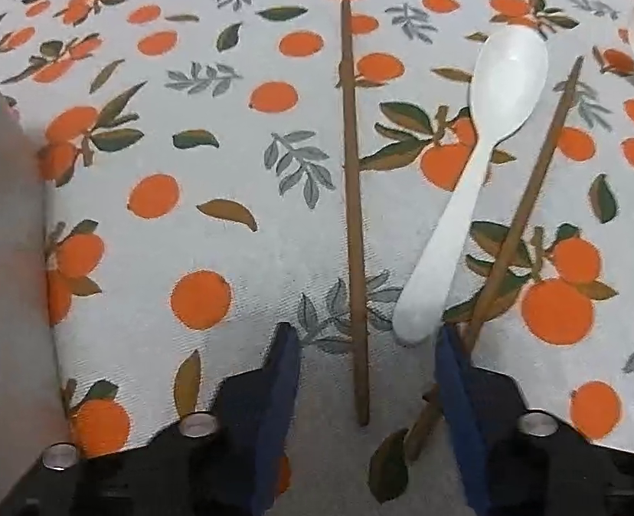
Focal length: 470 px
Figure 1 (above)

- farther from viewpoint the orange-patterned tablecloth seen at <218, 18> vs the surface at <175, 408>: the orange-patterned tablecloth seen at <218, 18>
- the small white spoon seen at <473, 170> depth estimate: 16.9 cm
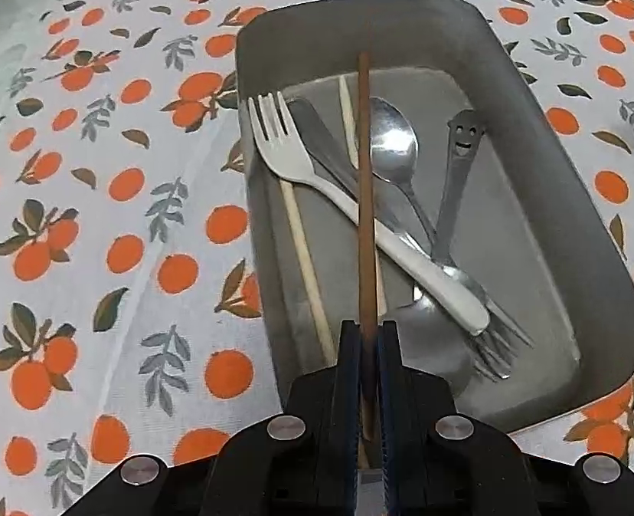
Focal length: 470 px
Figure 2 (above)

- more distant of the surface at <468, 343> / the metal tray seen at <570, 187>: the surface at <468, 343>
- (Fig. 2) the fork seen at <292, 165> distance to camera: 22.1 cm
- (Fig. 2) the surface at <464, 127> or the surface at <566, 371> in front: the surface at <566, 371>
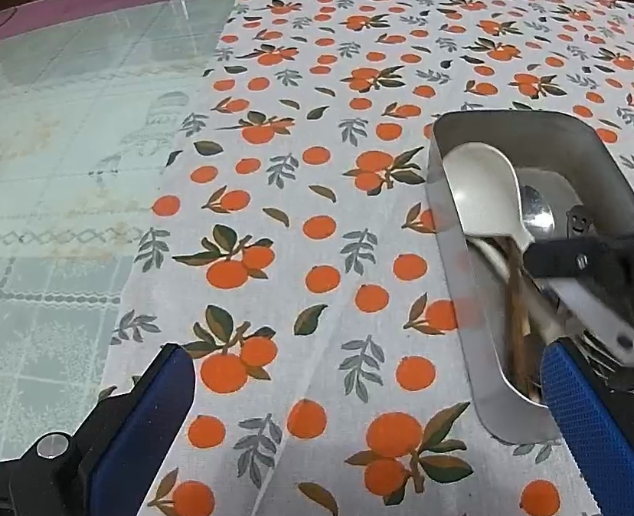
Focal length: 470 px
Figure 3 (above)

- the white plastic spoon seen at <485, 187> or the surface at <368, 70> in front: the white plastic spoon seen at <485, 187>
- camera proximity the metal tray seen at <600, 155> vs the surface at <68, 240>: the metal tray seen at <600, 155>
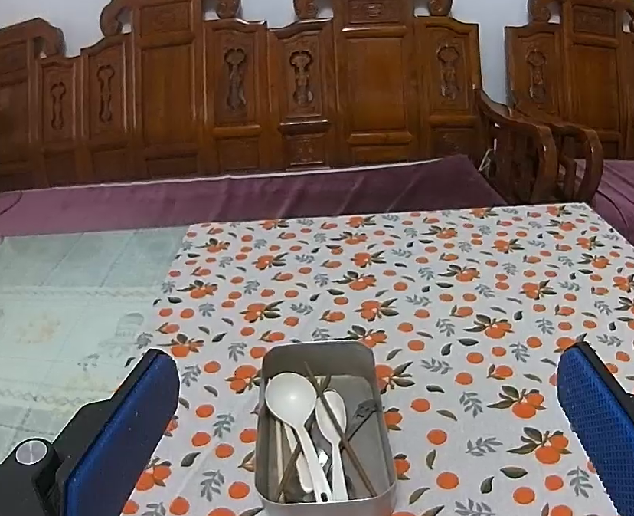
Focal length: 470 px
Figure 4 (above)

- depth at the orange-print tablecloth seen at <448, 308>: 64.8 cm
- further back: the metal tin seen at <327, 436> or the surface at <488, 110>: the surface at <488, 110>
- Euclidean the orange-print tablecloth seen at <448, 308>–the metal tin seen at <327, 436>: 27.8 cm
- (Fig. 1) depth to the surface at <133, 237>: 16.5 cm
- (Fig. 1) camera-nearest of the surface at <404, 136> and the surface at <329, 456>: the surface at <329, 456>
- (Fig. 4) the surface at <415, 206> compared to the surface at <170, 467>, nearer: the surface at <170, 467>
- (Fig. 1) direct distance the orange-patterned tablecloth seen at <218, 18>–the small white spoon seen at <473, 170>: 16.3 cm
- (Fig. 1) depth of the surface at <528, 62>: 18.0 cm
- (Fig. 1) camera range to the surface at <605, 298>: 14.3 cm
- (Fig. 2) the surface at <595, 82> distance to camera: 24.4 cm
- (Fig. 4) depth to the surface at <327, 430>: 46.9 cm
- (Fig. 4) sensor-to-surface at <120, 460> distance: 8.5 cm
